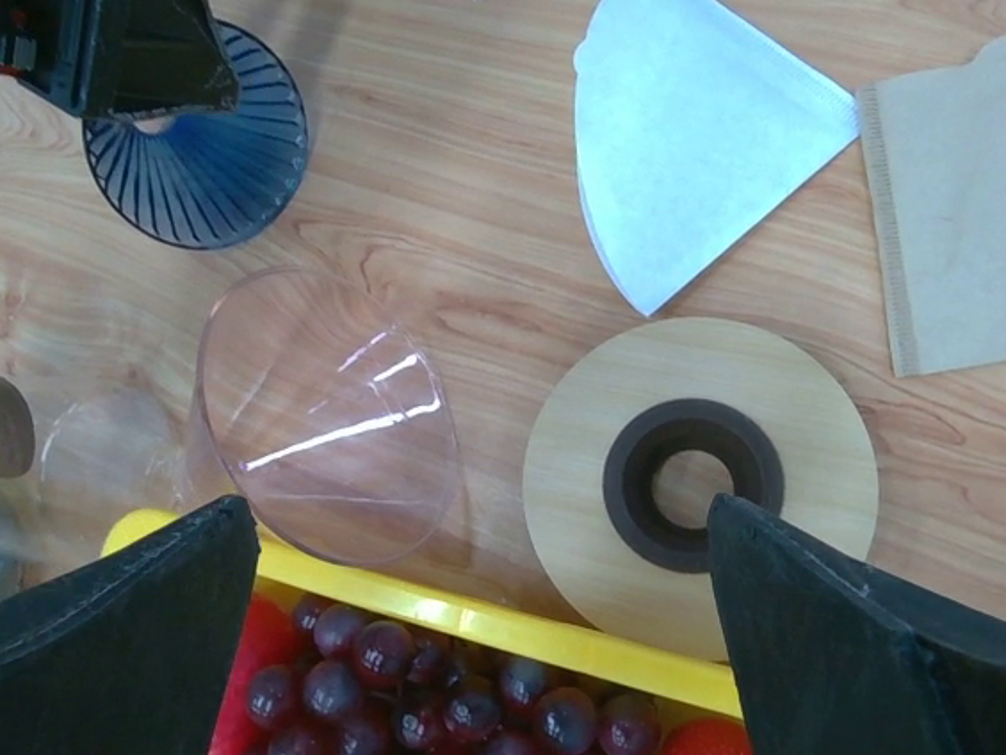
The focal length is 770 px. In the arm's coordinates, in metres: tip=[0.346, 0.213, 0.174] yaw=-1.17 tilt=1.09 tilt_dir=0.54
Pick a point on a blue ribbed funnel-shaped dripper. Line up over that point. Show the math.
Blue ribbed funnel-shaped dripper: at (198, 178)
Spot straight below the gripper: (566, 541)
Error right in the picture ≈ -0.177 m
Error up in the picture ≈ 0.175 m
Picture right, in the arm's axes = (cos(yaw), sin(yaw)) = (cos(-1.17), sin(-1.17)) = (0.390, -0.921)
Picture up, in the arm's axes = (-sin(yaw), cos(yaw)) = (0.921, 0.390)
Move = error right · picture right + error up · picture up = -0.177 · (0.390, -0.921) + 0.175 · (0.921, 0.390) = (0.092, 0.231) m
Target = tip + move = (0.346, 0.213) + (0.092, 0.231) = (0.438, 0.444) m
Length of the move = √(0.092² + 0.231²) = 0.249 m
Lined up before the move (within 0.02 m)? 0.249 ≥ 0.02, so no
